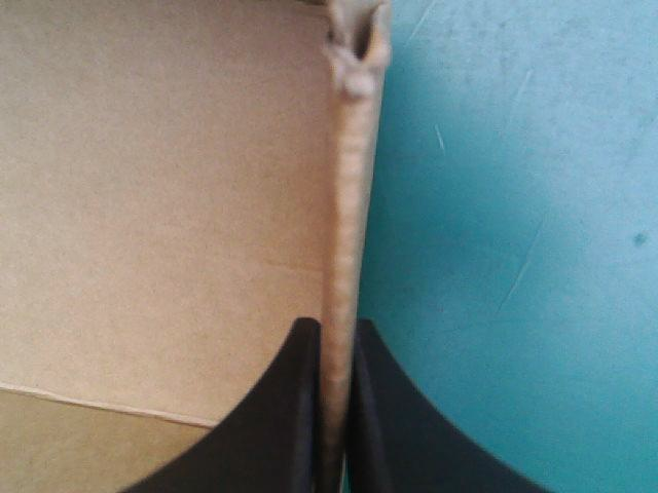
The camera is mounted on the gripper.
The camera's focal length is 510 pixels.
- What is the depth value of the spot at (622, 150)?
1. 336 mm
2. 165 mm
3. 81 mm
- 2.
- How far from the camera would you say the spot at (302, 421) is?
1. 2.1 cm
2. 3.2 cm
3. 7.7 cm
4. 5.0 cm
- 3.
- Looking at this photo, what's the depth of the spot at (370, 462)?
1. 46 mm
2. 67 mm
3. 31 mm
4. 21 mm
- 2.
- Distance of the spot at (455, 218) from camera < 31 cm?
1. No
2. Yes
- 2.
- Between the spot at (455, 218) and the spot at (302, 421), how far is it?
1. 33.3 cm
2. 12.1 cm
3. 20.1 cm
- 2.
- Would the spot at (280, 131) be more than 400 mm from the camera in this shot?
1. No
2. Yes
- 1.
